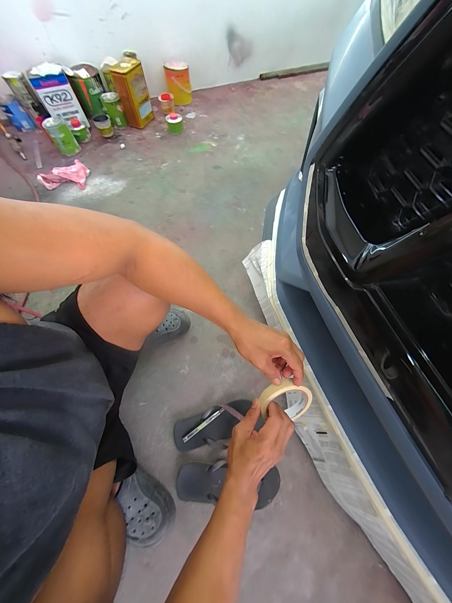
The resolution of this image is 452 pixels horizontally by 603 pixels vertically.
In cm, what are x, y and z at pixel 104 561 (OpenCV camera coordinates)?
(-15.8, 34.0, 26.1)

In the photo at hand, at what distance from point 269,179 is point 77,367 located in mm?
1131

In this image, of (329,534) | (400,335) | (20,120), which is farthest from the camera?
(20,120)

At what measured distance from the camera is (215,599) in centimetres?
23.5

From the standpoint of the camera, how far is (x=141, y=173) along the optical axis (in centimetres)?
106.8

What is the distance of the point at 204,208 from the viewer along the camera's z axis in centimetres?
96.3

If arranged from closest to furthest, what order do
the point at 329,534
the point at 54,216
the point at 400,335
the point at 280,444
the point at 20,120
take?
1. the point at 54,216
2. the point at 400,335
3. the point at 280,444
4. the point at 329,534
5. the point at 20,120

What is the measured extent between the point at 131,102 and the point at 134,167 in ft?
1.463

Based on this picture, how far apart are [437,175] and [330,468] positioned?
0.611 meters

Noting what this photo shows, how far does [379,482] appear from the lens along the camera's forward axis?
0.381 metres

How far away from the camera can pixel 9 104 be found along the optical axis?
110.1 cm

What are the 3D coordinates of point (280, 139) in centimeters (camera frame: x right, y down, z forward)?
(32.2, -95.8, 117.6)

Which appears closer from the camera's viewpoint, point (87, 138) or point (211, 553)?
point (211, 553)

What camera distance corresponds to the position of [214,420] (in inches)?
23.29

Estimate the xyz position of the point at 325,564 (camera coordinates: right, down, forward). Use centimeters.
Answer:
(23.9, 63.4, 48.2)

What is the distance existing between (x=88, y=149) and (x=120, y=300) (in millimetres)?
1321

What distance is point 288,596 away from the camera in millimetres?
463

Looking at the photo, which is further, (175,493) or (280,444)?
(175,493)

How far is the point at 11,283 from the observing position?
0.182 meters

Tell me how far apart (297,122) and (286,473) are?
1.728 metres

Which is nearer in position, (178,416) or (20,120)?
(178,416)

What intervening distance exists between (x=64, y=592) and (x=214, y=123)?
1775 millimetres

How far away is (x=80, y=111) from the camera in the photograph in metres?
1.136
